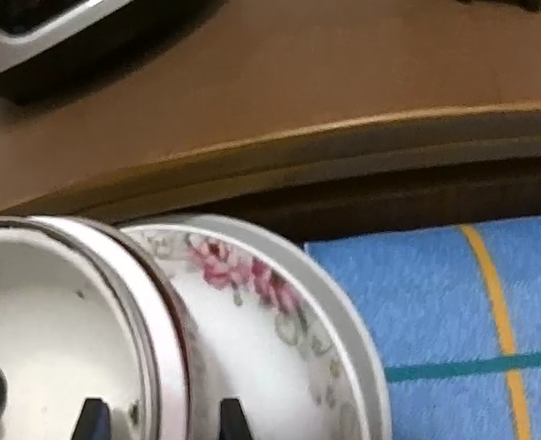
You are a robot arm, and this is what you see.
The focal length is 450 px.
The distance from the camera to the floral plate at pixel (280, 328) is 13.5 centimeters.
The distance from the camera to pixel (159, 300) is 8.9 centimeters.
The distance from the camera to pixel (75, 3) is 18.6 centimeters.
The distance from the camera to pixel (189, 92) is 20.0 centimeters.
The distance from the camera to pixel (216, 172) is 17.9 centimeters.
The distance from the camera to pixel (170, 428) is 7.0 centimeters.
